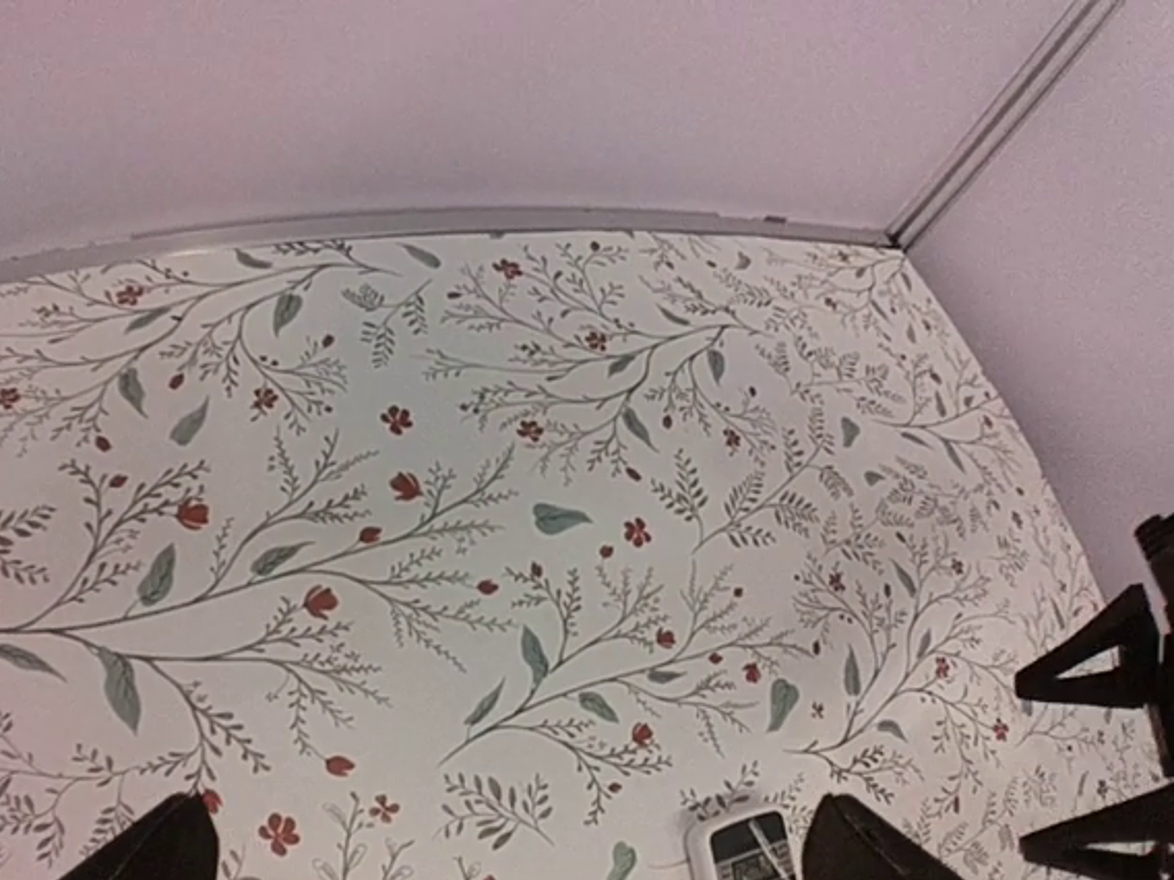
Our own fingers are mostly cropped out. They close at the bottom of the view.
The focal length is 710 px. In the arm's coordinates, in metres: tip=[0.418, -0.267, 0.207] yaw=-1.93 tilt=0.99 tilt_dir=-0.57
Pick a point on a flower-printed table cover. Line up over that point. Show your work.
Flower-printed table cover: pixel (495, 558)
Where the gripper would land: (361, 848)
Error right in the image ≈ 0.056 m
Error up in the image ≈ 0.141 m
Image right, in the arm's axes = (cos(yaw), sin(yaw)) = (cos(-1.93), sin(-1.93)) = (-0.352, -0.936)
Image up, in the arm's axes = (-sin(yaw), cos(yaw)) = (0.936, -0.352)
Move = error right × image right + error up × image up = 0.056 × (-0.352, -0.936) + 0.141 × (0.936, -0.352) = (0.112, -0.102) m
New position = tip + move = (0.418, -0.267) + (0.112, -0.102) = (0.530, -0.369) m
Distance to move = √(0.112² + (-0.102)²) = 0.151 m
Lined up before moving (within 0.02 m)? 0.151 ≥ 0.02, so no
